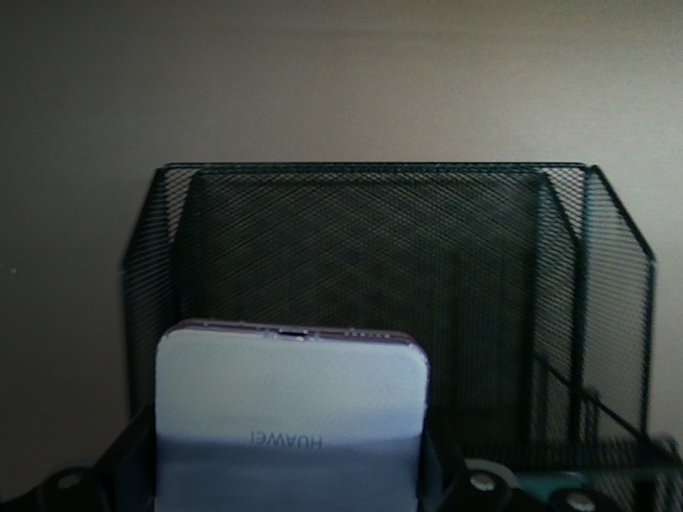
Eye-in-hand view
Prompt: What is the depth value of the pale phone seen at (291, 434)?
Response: 13.7 cm.

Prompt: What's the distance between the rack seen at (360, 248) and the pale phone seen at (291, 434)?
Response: 21.3 cm.

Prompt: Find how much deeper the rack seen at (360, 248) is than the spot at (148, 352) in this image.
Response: 10.7 cm.

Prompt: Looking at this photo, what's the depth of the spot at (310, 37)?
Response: 32.5 cm.

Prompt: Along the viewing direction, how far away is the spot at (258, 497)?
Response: 13.8 cm.

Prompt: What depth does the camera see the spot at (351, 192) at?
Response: 33.5 cm.

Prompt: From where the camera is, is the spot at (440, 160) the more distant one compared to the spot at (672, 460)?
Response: Yes.

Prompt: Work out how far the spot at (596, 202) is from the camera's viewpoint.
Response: 26.8 cm.

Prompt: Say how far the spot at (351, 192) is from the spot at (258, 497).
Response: 23.0 cm.

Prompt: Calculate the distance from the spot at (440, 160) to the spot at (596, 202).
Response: 10.8 cm.

